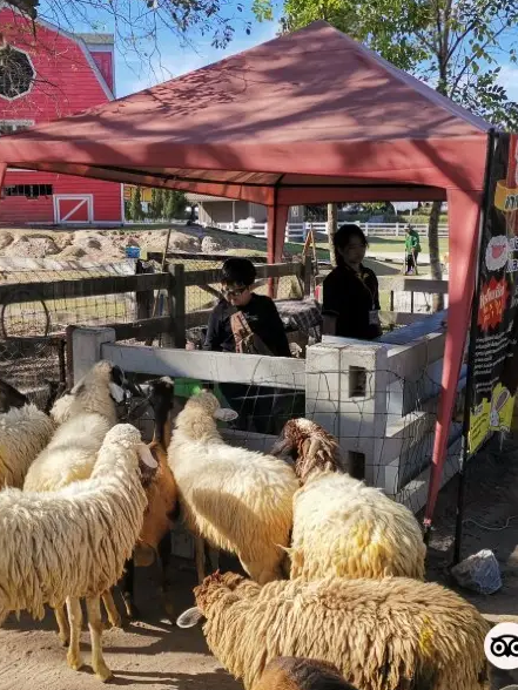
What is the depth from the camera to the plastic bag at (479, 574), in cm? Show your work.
Edges: (456, 583), (499, 562)
Physical size across the view ≈ 28.1 cm
Apparent size = sqrt((499 - 456)^2 + (583 - 562)^2) = 48 px
Focal length ≈ 710 px
Distance from the camera = focal length * physical size / apparent size = 710 * 28.1 / 48 = 415.6 cm
